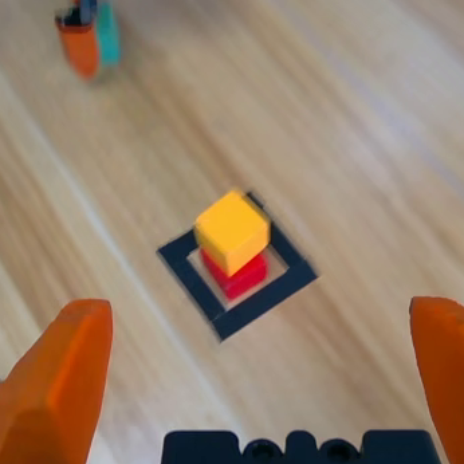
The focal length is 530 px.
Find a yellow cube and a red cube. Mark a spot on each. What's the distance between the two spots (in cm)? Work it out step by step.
Yellow cube: at (234, 229), depth ≈ 38.0 cm
Red cube: at (251, 275), depth ≈ 43.0 cm
Difference in the image plane ≈ 3.4 cm
Depth difference = 43.0 − 38.0 = 5.0 cm
Total distance = √(difference in the image plane² + depth difference²) = √(3.4² + 5.0²) = 6.0 cm
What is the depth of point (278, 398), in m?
0.42
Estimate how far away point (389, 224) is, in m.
0.47
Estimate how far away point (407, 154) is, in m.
0.49
